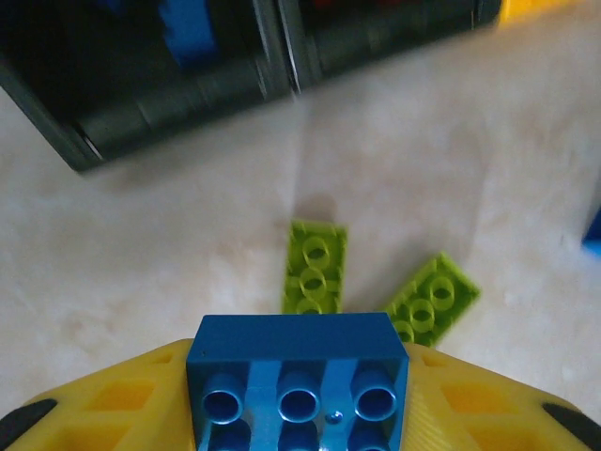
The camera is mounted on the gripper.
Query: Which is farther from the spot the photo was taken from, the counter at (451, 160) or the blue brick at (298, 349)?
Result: The counter
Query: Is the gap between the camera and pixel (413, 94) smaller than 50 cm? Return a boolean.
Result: True
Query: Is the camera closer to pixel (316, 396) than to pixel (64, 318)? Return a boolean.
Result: True
